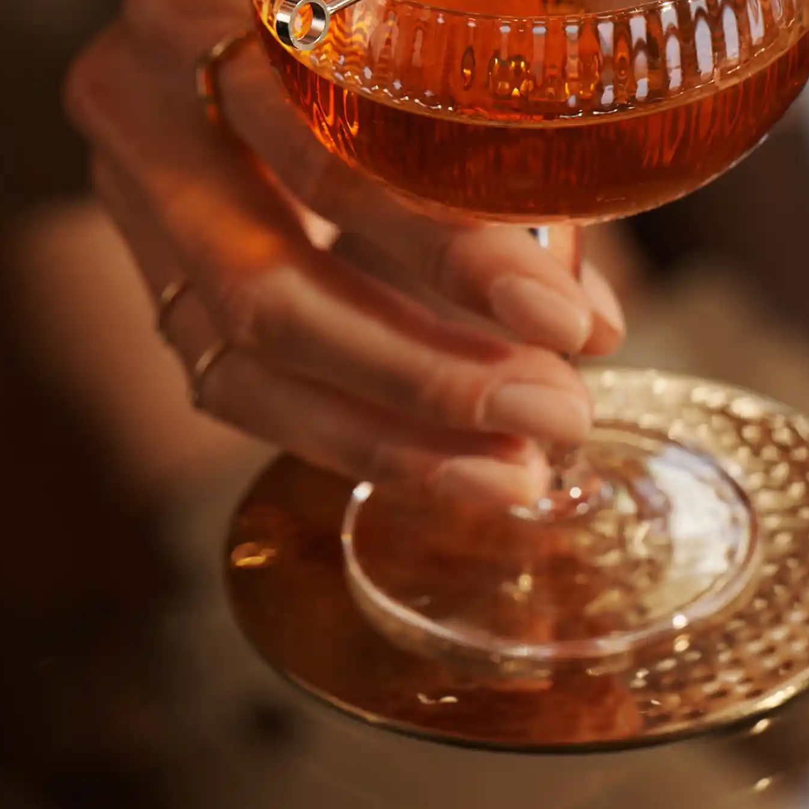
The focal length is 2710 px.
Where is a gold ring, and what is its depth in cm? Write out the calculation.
Location: (213, 72)
Edge pixels: (207, 117), (231, 35)
Size in the image = sqrt((231 - 207)^2 + (117 - 35)^2) = 85 px
Real size: about 1.5 cm
Depth = focal length * real size / size in the image = 2710 * 1.5 / 85 = 47.8 cm
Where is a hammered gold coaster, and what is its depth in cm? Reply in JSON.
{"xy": [603, 694], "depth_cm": 42.5}
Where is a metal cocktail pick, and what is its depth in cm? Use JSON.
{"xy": [318, 14], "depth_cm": 39.6}
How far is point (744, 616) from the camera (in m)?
0.439
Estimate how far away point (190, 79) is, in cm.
48.4
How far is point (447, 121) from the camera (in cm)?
39.5
